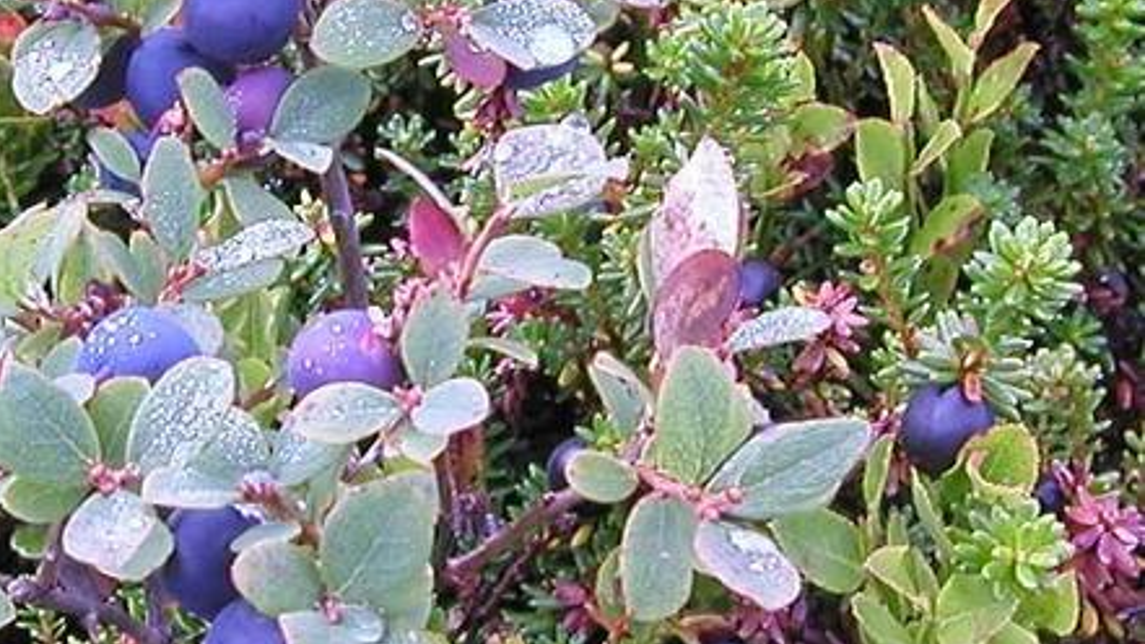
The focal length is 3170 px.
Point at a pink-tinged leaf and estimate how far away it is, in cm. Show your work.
Pixel: (694, 214)
Endpoints: (650, 292), (725, 151)
Size in pixels = sqrt((725 - 650)^2 + (292 - 151)^2) = 160 px
True size ≈ 1.2 cm
Distance from the camera = focal length * true size / size in pixels = 3170 * 1.2 / 160 = 23.8 cm
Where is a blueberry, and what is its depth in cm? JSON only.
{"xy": [136, 344], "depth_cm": 23.4}
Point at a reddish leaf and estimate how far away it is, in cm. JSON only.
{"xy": [694, 302], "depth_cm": 24.0}
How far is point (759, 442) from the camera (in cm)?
23.0
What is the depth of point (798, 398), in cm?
29.1
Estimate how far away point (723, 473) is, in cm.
23.0
